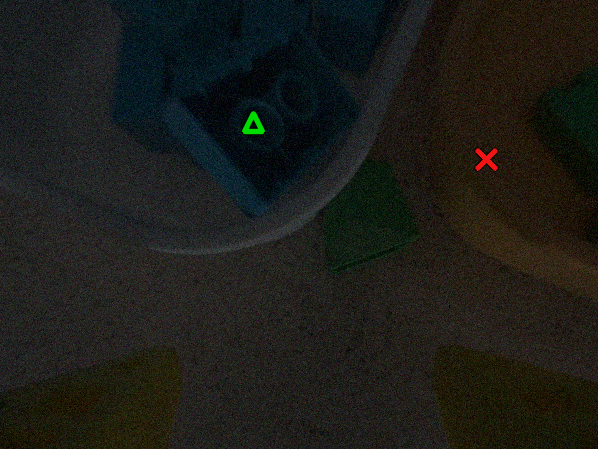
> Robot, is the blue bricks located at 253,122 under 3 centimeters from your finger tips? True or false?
False.
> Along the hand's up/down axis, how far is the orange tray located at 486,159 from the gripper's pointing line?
4.9 centimeters up.
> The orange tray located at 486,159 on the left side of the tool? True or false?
False.
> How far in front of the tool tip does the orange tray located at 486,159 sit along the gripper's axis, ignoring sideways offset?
1.4 centimeters.
